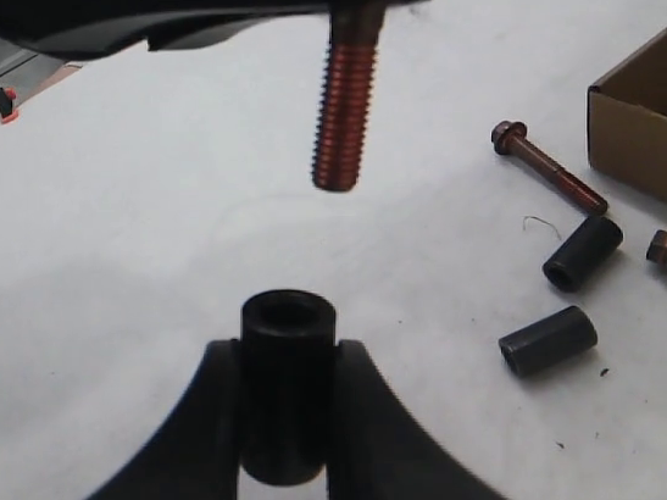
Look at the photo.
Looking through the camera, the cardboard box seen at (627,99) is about 28.6 centimetres away.
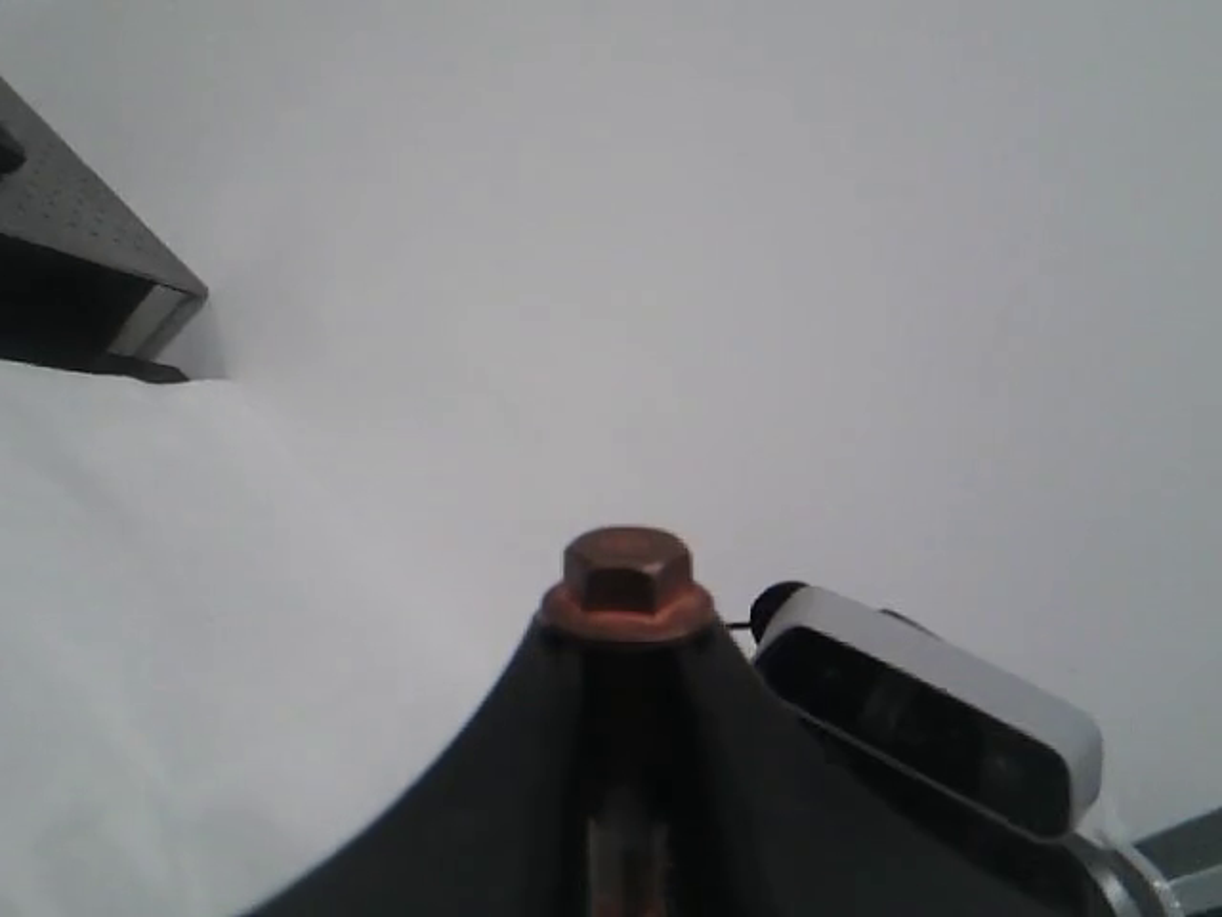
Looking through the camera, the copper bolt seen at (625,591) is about 10.3 centimetres away.
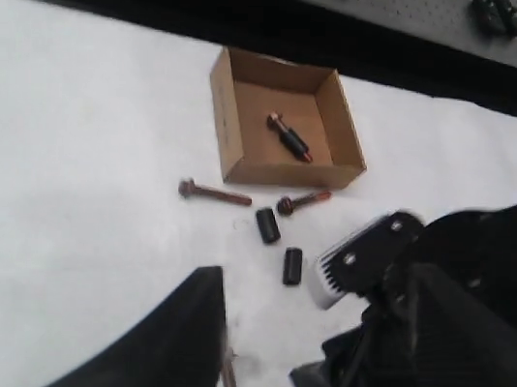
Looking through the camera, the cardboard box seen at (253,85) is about 57.8 centimetres away.
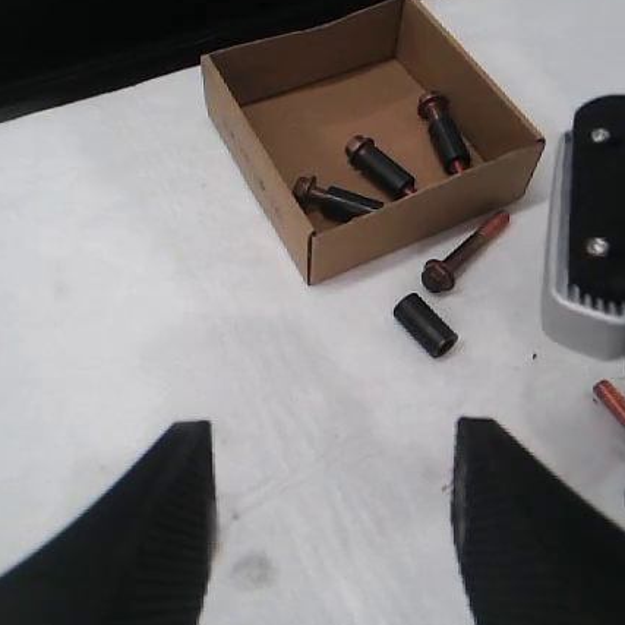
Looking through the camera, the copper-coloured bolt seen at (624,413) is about 36.2 centimetres away.
